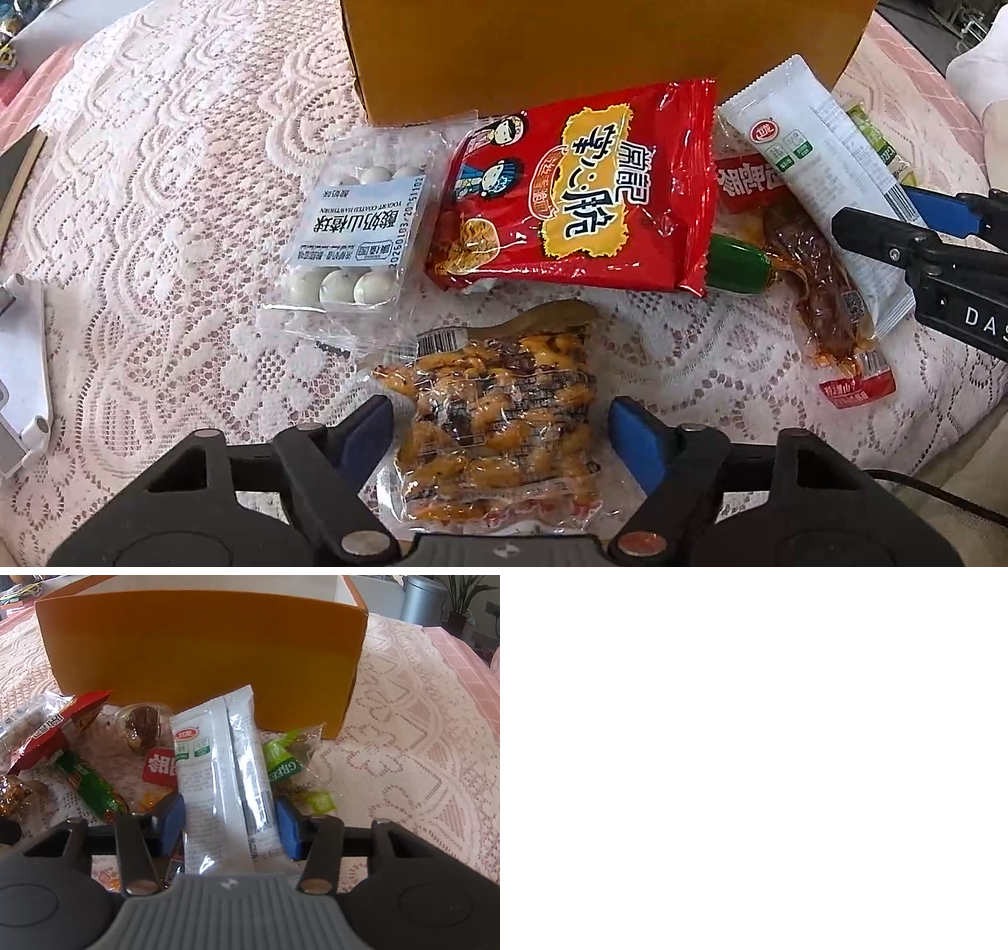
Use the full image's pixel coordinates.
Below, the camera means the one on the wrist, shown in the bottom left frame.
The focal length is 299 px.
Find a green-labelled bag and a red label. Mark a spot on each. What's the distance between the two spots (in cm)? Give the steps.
Green-labelled bag: at (294, 769), depth ≈ 13.8 cm
Red label: at (160, 768), depth ≈ 20.7 cm
Offset across the image ≈ 8.1 cm
Depth offset = 20.7 - 13.8 = 6.9 cm
Total distance = √(offset across the image² + depth offset²) = √(8.1² + 6.9²) = 10.6 cm
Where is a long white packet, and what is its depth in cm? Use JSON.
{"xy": [223, 778], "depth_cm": 13.4}
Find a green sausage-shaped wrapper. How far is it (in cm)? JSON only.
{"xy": [92, 790], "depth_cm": 17.8}
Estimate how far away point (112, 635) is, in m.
0.226
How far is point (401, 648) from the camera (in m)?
0.394
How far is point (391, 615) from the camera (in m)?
1.455
